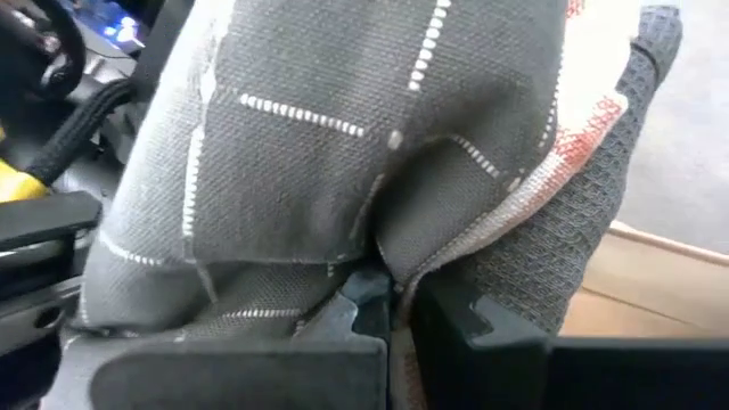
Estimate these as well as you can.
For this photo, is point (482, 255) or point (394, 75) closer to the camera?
Point (394, 75).
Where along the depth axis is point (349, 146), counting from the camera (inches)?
2.7 in.
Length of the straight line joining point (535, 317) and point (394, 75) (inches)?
2.8 in.
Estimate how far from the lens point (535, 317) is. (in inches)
3.8 in.
